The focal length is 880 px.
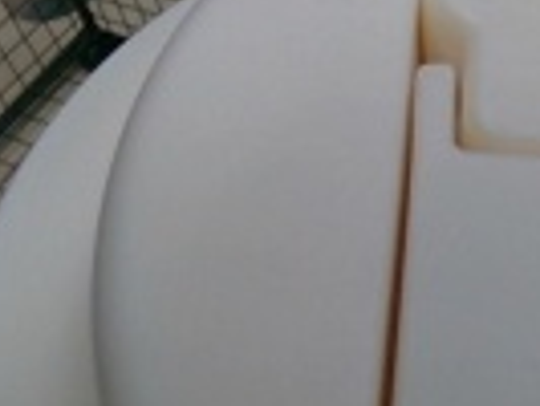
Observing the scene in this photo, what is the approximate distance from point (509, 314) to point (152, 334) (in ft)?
0.079

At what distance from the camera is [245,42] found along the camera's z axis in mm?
77

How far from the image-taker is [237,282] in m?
0.063

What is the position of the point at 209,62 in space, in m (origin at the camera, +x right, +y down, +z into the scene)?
(-0.005, -0.012, 0.077)

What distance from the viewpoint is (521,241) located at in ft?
0.193

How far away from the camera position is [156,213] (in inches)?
2.68

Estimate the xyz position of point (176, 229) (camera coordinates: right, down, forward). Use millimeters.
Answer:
(-6, 2, 67)

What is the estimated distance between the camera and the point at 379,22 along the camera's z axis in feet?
0.248

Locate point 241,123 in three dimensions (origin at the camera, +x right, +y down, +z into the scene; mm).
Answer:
(-2, -6, 72)

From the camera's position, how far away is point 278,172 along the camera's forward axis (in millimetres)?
68

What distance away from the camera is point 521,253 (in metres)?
0.058

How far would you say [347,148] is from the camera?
0.068m

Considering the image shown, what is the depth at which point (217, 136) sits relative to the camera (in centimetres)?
7.1
